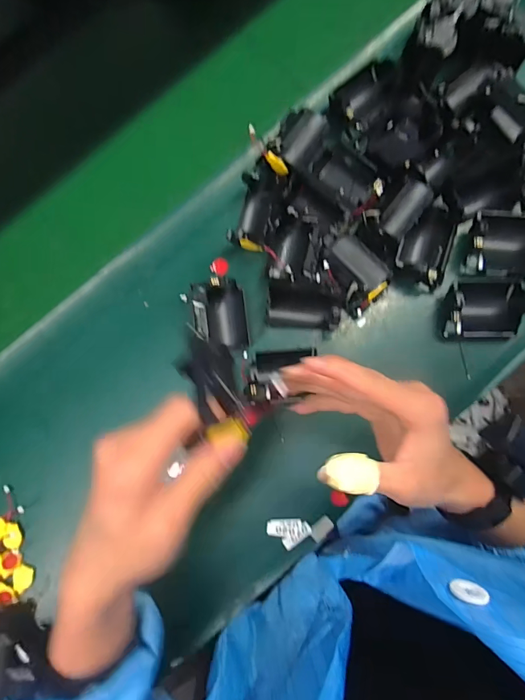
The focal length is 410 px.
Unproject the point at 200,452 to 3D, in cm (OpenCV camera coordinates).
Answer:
(-3.9, 6.4, 25.2)

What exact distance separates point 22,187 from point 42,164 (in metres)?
0.039

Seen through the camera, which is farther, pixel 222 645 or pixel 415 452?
pixel 222 645

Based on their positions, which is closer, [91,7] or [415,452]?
[415,452]

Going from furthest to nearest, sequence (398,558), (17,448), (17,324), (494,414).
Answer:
(494,414) → (17,324) → (17,448) → (398,558)

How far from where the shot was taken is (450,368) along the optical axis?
417 millimetres

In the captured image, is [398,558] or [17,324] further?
[17,324]

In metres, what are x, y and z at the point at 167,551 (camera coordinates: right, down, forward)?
(-0.054, 0.115, 0.233)

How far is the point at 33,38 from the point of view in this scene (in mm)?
504

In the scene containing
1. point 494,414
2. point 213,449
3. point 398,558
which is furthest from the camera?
point 494,414

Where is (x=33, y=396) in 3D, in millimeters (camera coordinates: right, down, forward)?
(-240, 49, 427)

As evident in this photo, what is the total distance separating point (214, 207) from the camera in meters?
0.441

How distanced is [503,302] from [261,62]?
39.7 centimetres

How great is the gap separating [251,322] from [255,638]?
0.315 m

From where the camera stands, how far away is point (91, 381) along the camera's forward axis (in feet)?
1.470

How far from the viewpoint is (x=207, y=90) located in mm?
502

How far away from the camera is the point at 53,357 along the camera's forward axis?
430mm

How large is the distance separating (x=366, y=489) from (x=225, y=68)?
50.3cm

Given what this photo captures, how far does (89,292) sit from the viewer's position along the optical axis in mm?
432

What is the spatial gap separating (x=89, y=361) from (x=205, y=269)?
0.534 ft

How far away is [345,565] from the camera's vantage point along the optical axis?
1.136 feet

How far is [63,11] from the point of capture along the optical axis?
50.2 centimetres

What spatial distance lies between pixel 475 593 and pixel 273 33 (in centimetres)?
59.0
